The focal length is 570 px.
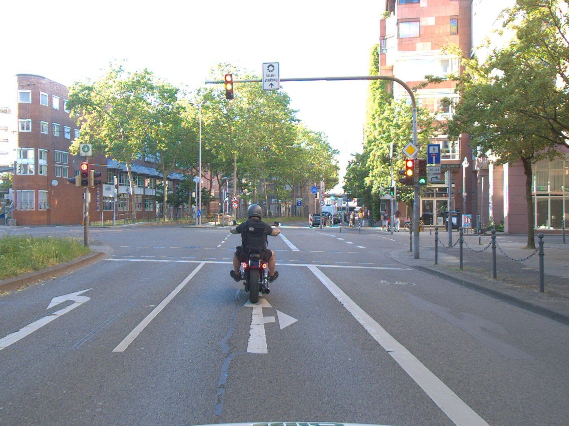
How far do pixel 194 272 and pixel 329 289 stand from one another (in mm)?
4040

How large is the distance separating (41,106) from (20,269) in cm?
6479

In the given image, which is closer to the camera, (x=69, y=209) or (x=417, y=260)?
(x=417, y=260)

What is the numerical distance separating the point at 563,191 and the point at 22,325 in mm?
42870

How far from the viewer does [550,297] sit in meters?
9.69

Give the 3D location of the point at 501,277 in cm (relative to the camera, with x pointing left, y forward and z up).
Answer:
(-465, 1247, -132)

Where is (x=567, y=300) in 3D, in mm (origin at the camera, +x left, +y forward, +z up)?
(-4518, 9327, -1335)

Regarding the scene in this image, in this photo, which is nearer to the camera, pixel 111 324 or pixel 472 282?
pixel 111 324

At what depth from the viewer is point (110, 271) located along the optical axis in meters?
14.1

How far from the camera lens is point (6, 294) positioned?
10067 mm

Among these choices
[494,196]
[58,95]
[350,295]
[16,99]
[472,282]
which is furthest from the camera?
[58,95]

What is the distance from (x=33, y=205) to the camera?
69300 millimetres

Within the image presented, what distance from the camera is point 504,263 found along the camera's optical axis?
609 inches

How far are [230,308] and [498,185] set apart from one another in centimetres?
3939

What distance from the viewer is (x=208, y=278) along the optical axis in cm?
1277

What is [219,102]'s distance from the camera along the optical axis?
57855 mm

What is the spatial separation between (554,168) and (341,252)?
98.8 feet

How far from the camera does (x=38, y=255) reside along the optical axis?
1332 centimetres

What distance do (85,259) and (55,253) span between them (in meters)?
1.09

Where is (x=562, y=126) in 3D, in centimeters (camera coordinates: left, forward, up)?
(-805, 1688, 240)

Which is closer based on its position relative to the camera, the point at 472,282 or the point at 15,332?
the point at 15,332

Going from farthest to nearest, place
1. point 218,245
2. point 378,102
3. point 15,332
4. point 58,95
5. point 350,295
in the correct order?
point 58,95 > point 378,102 > point 218,245 > point 350,295 > point 15,332

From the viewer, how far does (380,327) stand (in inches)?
301
